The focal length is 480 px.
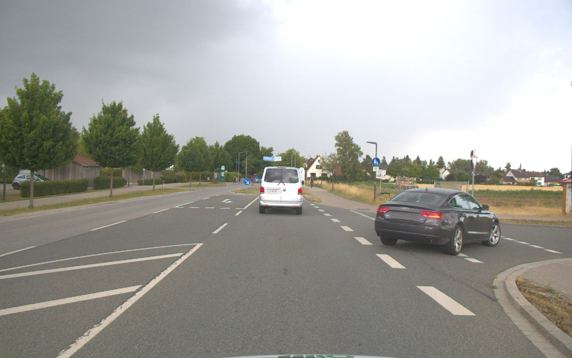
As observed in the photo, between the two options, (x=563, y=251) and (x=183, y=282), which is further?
(x=563, y=251)

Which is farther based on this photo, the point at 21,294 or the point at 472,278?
the point at 472,278

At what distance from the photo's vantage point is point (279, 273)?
24.9ft

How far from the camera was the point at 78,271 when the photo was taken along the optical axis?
25.3ft

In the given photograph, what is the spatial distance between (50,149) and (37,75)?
13.2 ft

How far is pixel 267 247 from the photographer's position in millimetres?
10473

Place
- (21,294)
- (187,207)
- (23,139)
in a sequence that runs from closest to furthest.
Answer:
(21,294)
(187,207)
(23,139)

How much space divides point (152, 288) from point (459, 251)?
728 cm

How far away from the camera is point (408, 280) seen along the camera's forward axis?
7.42 meters

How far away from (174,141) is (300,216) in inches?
1283

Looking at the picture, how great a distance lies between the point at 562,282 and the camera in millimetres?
7885

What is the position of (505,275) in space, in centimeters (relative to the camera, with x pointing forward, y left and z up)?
(835, -372, -164)

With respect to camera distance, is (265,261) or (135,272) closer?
(135,272)

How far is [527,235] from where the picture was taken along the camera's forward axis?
1612 cm

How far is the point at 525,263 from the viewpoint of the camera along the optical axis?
9931 millimetres

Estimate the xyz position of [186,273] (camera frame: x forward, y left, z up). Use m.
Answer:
(7.55, 1.63, -1.45)

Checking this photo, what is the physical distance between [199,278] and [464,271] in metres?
4.58

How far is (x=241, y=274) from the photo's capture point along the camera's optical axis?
7.56m

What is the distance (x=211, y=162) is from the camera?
76158 mm

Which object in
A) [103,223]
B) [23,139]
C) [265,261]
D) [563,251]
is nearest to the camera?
[265,261]

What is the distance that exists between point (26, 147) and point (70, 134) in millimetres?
2548

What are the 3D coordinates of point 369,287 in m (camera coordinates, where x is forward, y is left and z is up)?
(6.84, -1.12, -1.51)

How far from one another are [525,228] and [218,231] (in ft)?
40.8
